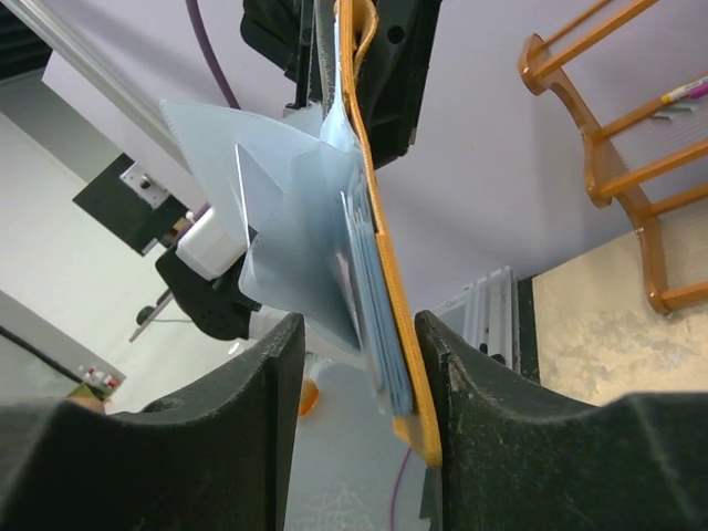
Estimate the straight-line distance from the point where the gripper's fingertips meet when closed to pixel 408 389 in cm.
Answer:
4.7

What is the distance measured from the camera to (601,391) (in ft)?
1.57

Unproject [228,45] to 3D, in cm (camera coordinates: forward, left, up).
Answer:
(62.6, 19.3, 32.8)

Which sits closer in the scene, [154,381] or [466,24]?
[466,24]

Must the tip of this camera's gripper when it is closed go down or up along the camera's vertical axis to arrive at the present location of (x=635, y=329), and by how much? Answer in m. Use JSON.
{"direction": "down", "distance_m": 0.052}

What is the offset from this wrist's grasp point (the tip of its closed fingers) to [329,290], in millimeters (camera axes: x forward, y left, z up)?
(9, 11, 9)

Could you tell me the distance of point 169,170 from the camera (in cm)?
101.0

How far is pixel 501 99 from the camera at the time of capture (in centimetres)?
58.9

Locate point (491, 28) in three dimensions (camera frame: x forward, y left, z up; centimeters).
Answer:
(53.9, -16.3, 30.5)

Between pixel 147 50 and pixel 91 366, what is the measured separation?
7.876 feet

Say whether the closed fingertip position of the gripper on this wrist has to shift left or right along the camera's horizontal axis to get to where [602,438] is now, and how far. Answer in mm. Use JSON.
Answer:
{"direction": "right", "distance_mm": 21}

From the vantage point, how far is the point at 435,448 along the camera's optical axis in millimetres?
93

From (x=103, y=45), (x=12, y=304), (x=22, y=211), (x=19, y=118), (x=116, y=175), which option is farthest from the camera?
(x=19, y=118)

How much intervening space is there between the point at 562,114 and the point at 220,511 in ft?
2.11

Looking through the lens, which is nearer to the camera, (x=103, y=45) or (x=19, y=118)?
(x=103, y=45)

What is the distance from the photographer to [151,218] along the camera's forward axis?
47.30 inches

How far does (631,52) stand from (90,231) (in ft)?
9.97

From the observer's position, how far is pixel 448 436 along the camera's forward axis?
0.256 ft

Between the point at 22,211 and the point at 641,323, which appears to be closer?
the point at 641,323

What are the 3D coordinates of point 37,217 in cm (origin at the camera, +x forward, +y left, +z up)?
(259.8, 196.5, 32.7)

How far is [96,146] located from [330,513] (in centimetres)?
315.1

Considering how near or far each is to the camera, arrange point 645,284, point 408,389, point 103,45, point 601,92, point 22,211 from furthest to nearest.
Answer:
point 22,211, point 103,45, point 601,92, point 645,284, point 408,389

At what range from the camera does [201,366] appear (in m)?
2.87

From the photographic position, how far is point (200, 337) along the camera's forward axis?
9.599ft

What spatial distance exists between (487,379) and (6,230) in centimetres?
318.3

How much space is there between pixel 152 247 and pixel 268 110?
727 mm

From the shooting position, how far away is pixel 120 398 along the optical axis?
252.0 cm
